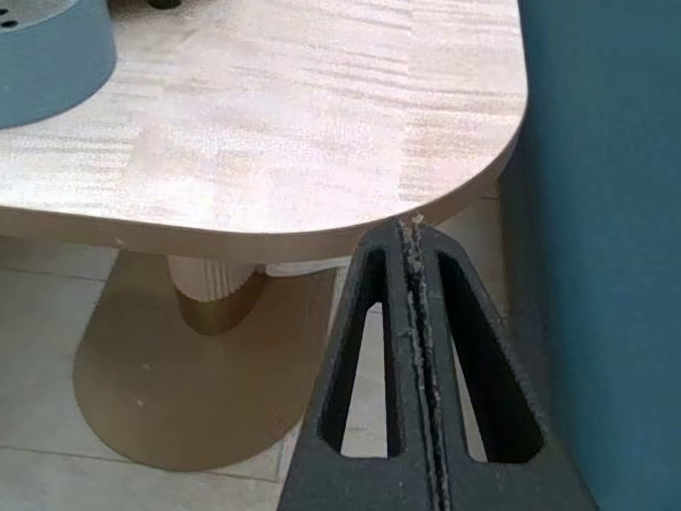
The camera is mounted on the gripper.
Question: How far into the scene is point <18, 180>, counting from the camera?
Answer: 330 mm

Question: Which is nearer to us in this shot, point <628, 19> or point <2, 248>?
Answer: point <628, 19>

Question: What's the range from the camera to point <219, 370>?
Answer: 1119 mm

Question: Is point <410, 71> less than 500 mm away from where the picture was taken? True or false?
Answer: true

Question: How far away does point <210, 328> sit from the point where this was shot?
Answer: 1150 mm

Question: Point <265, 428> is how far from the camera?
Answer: 1058 mm

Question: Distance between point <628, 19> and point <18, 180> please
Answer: 1005 mm

